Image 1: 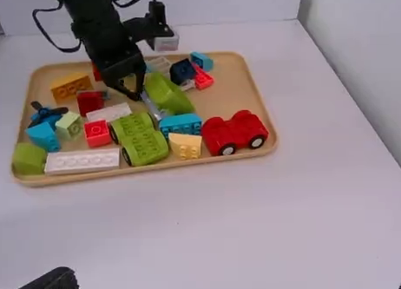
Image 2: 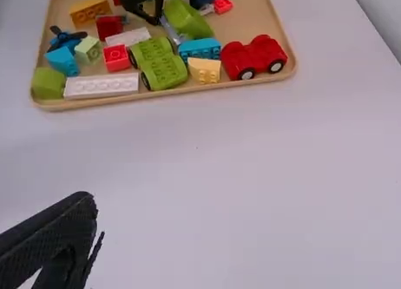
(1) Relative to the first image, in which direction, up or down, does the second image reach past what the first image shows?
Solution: down
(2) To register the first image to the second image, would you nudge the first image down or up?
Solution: up
